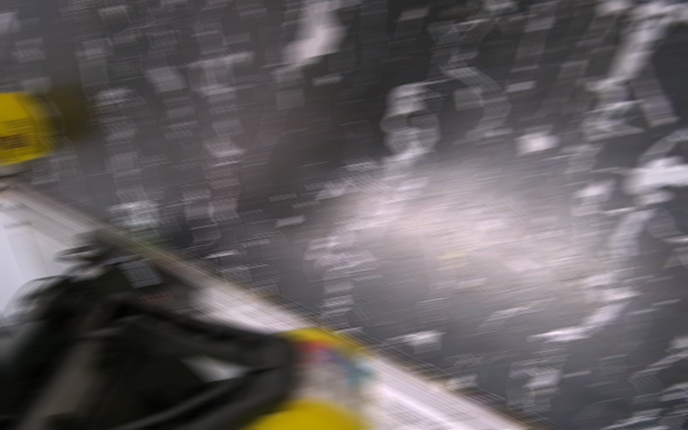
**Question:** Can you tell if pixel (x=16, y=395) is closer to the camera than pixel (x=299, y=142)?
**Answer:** yes

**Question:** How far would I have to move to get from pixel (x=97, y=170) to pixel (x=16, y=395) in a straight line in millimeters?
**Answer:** That's roughly 385 millimetres.

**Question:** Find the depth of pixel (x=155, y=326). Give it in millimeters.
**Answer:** It's roughly 104 millimetres from the lens.

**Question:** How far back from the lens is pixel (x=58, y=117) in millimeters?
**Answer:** About 407 millimetres.

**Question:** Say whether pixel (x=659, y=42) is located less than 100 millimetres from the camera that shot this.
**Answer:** no

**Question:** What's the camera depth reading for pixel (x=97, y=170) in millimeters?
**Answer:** 411 millimetres.

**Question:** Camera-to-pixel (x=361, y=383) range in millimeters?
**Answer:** Maybe 86 millimetres.

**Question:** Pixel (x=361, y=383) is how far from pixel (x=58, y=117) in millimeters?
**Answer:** Around 482 millimetres, point to point.

